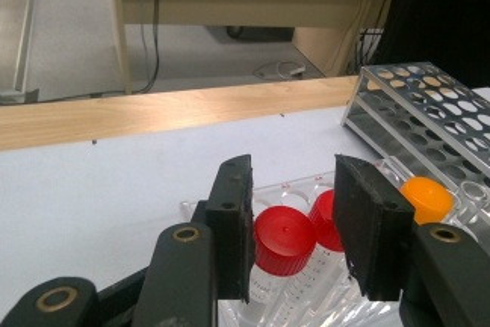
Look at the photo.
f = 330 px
1. How far do you reckon the metal perforated rack seen at <424, 120> is from the orange cap seen at <424, 191>?
I get 17.5 cm.
2. Is the metal perforated rack nearer to the camera than the orange cap seen at <424, 191>, or the other way round?
The orange cap is closer to the camera.
3. Tell me if the red cap seen at <285, 235> would slide into a 3 cm opening without touching the sides.
yes
4. From where this photo was taken, how far away is the red cap seen at <285, 235>?
Somewhere near 9.1 cm.
